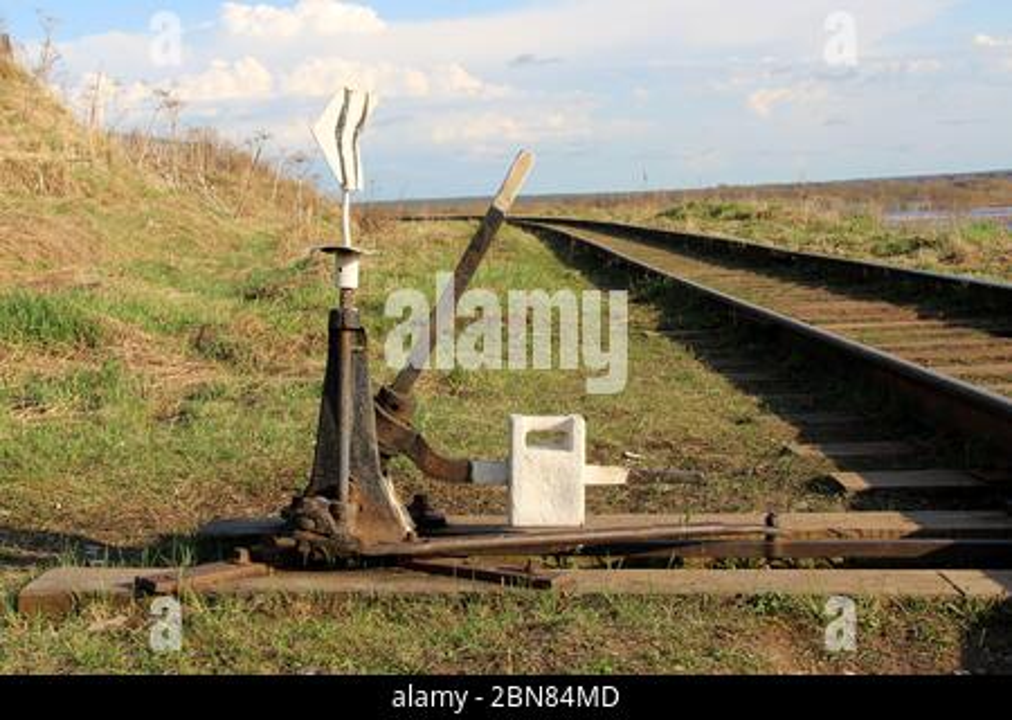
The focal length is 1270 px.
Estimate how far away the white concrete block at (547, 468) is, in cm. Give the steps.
Edges: (547, 415), (547, 527)
Actual size ≈ 35.2 cm
Size in the image = 527 - 415 = 112 px
Distance = focal length * actual size / size in the image = 1270 * 35.2 / 112 = 399.1 cm
